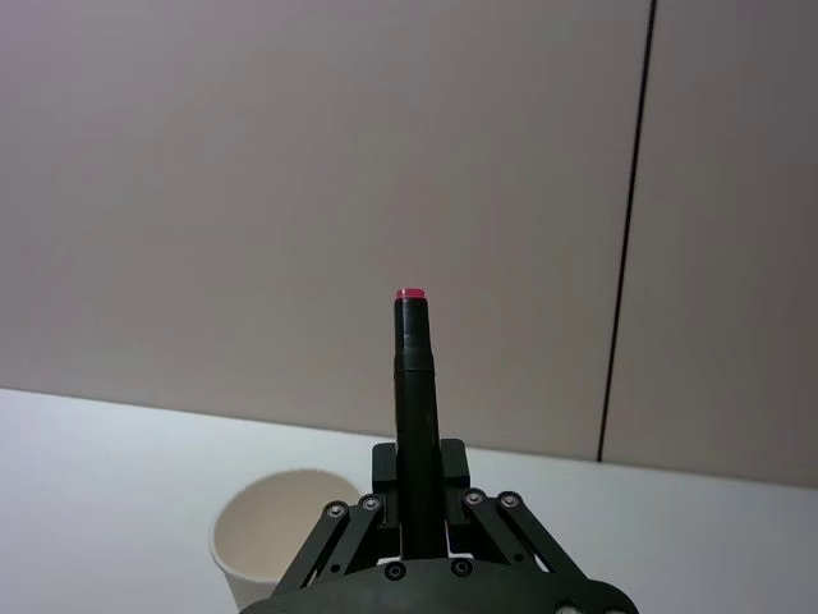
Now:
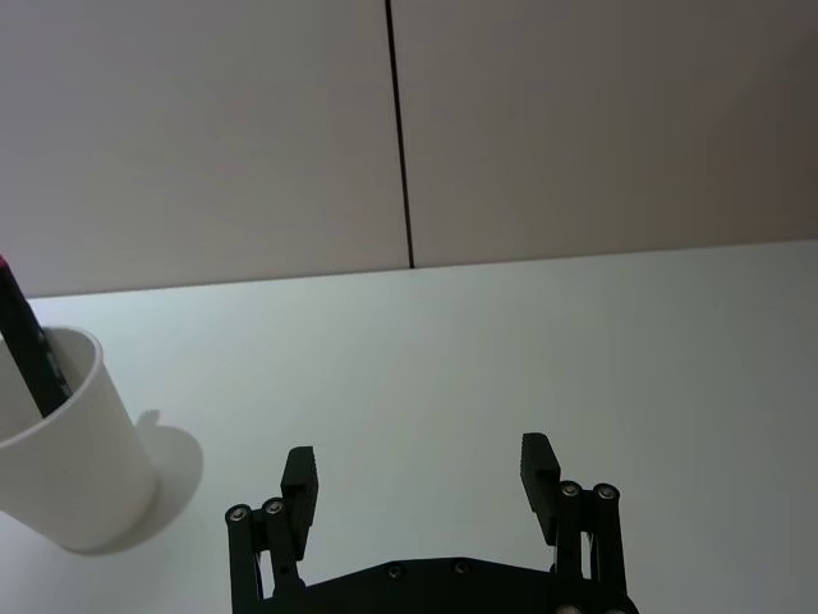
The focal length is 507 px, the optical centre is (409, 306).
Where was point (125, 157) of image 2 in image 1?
[365, 319]
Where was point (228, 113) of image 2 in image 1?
[462, 300]
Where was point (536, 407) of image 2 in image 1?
out of view
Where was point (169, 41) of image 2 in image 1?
[434, 240]
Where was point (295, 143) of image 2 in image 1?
[512, 334]
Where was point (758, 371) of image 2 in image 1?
out of view
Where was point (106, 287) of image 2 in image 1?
[306, 420]
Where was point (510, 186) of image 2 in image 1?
[712, 408]
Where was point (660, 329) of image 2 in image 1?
out of view
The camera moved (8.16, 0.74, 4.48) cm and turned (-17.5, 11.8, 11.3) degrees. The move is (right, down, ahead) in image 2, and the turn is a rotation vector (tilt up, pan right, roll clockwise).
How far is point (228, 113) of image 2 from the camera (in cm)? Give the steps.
In image 1: (462, 300)
Lens distortion: small
Corrected for the turn = (462, 300) rotated by (17.5, -11.8, -11.3) degrees = (339, 140)
Shift in x = 339 - 228 = 111 px
Pixels from centre = 339 - 409 = -70 px
Depth = (focal length · move right - pixels from centre · move ahead) / shift = (507 · 8.16 - (-70) · 4.48) / 111 = (4137.12 - (-313.6)) / 111 = 4450.72 / 111 = 40.1 cm
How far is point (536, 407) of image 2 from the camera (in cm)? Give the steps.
In image 1: out of view, so can't triangulate
Estimated depth ≈ 35.2 cm
